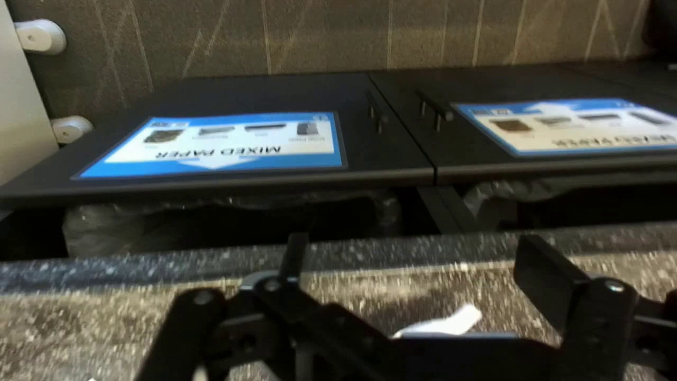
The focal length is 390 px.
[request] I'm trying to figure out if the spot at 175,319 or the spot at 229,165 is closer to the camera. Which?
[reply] the spot at 175,319
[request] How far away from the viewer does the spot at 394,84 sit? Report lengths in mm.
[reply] about 806 mm
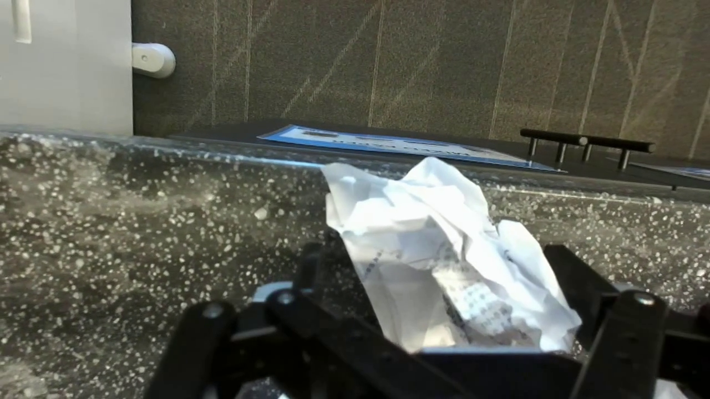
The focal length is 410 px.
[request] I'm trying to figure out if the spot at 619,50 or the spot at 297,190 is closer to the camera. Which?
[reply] the spot at 297,190
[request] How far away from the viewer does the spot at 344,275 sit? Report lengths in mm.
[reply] about 189 mm
